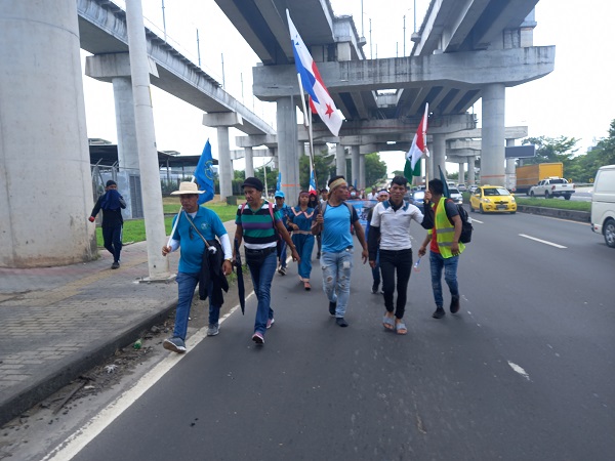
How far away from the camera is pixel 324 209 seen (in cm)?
543

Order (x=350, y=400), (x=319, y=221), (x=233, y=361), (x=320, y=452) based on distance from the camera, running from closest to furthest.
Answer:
(x=320, y=452) < (x=350, y=400) < (x=233, y=361) < (x=319, y=221)

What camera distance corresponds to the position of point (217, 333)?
5.28 meters

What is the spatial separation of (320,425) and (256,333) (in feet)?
5.79

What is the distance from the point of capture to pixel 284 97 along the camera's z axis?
1175 inches

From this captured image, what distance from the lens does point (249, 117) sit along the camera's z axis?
1761 inches

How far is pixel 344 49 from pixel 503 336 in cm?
2508

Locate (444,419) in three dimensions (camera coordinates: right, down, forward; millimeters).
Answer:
(956, 1321, 3219)

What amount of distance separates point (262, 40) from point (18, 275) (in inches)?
788

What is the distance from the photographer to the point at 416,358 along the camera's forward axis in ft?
14.4

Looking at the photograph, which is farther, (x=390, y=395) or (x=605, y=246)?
(x=605, y=246)

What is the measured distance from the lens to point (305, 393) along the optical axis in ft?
12.0

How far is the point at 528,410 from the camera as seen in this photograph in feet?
10.9

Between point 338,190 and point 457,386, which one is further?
point 338,190

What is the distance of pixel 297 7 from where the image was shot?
20938mm

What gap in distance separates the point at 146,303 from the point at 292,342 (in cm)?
246

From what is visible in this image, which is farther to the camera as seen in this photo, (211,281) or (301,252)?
(301,252)

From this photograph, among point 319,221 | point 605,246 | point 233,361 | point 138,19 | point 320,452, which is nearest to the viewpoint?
point 320,452

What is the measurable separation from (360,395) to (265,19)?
2035 centimetres

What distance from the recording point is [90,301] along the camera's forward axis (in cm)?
642

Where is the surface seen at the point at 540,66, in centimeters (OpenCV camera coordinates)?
(1344, -948, 2656)

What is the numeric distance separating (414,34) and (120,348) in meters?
31.4

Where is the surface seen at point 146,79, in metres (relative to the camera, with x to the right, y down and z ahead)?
(-2.61, -2.45, 7.46)
